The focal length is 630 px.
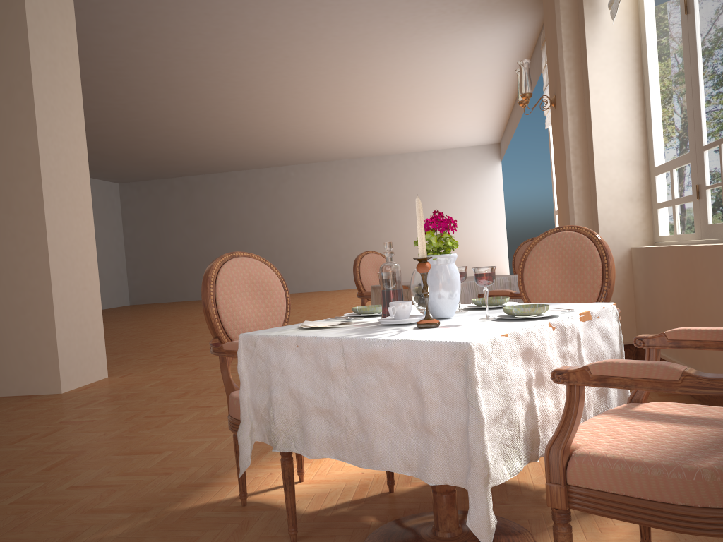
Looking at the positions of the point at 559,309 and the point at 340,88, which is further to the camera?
the point at 340,88

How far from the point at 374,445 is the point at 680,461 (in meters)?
0.63

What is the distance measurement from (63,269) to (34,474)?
259 centimetres

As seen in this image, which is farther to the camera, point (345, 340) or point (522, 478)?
point (522, 478)

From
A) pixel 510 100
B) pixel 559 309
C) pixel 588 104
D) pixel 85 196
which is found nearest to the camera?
pixel 559 309

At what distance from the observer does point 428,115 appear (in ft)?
46.3

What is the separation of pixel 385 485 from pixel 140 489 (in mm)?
1008

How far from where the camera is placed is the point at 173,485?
2.57 meters

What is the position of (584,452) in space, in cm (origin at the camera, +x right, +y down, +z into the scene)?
(46, 36, 128)

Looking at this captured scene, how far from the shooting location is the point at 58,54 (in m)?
5.21

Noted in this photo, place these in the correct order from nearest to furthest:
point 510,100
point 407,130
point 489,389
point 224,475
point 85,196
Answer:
point 489,389 → point 224,475 → point 85,196 → point 510,100 → point 407,130

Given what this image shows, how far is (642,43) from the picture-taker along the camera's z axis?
4.17 m

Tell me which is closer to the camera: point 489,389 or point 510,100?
point 489,389

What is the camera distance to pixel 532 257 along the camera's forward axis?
8.29ft

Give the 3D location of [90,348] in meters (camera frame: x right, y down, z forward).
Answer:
(-2.32, 0.60, 5.36)

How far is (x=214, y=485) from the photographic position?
252 centimetres

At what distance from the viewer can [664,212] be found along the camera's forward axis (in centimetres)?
401

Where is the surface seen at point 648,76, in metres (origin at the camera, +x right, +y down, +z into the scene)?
(1.88, -1.32, 4.10)

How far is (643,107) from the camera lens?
4.23 meters

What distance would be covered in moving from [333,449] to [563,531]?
0.56m

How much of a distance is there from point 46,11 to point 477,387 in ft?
17.5

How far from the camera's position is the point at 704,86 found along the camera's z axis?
324 cm

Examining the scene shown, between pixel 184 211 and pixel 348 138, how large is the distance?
6914 millimetres
